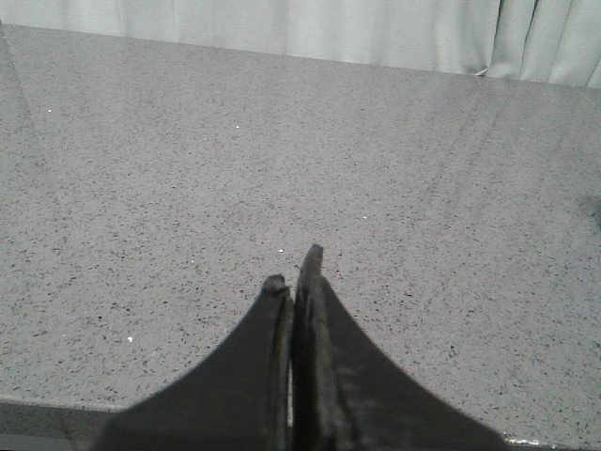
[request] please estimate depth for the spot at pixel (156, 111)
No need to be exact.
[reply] 58cm
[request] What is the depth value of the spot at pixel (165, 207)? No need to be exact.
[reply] 42cm
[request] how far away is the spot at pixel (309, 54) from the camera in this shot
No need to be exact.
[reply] 79cm
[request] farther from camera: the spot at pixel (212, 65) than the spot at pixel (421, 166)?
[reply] yes
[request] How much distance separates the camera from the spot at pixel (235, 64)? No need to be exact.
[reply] 74cm
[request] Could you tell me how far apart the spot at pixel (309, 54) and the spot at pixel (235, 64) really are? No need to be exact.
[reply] 14cm
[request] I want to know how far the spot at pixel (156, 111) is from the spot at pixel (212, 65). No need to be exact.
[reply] 18cm
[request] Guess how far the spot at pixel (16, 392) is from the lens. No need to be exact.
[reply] 27cm
